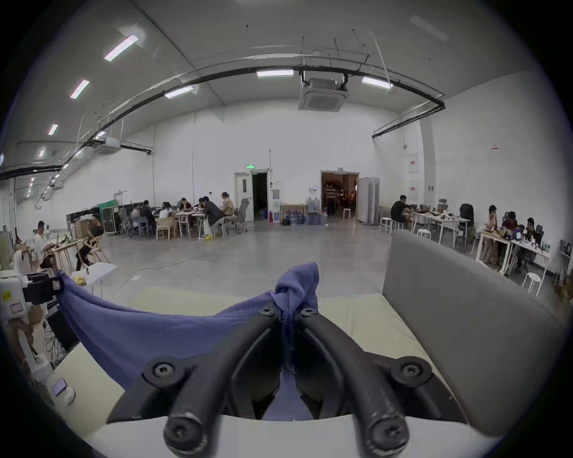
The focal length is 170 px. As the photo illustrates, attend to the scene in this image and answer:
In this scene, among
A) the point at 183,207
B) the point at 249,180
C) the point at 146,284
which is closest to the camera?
the point at 146,284

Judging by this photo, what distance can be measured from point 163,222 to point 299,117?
20.370 ft

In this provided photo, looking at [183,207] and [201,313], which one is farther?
[183,207]

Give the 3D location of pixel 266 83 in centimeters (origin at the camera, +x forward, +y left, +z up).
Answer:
(449.0, 71.8, 511.7)

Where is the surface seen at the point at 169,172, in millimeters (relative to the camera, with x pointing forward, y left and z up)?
(6280, 5315, 2573)

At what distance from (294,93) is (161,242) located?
6.977 metres

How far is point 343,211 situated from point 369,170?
83.96 inches

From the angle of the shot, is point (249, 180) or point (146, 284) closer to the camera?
point (146, 284)

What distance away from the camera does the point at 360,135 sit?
599.4cm

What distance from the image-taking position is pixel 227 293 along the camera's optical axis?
2.003m

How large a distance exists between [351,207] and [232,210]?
509.7 cm

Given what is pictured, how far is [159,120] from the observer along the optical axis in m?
5.507

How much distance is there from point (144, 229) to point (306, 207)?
601.9 centimetres

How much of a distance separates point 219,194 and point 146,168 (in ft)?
14.797

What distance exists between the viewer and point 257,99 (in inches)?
219.11

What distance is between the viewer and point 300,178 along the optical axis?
6439 millimetres

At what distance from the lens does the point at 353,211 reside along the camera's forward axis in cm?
725.6

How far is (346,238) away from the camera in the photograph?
4451 millimetres

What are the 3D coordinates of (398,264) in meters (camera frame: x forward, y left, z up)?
(0.874, -0.685, -0.218)

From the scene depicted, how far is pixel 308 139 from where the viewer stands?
608.5 cm

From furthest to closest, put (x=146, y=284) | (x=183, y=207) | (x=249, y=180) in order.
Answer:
(x=249, y=180)
(x=183, y=207)
(x=146, y=284)

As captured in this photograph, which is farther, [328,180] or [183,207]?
[328,180]

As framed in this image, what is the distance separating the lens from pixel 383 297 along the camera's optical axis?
1020 millimetres
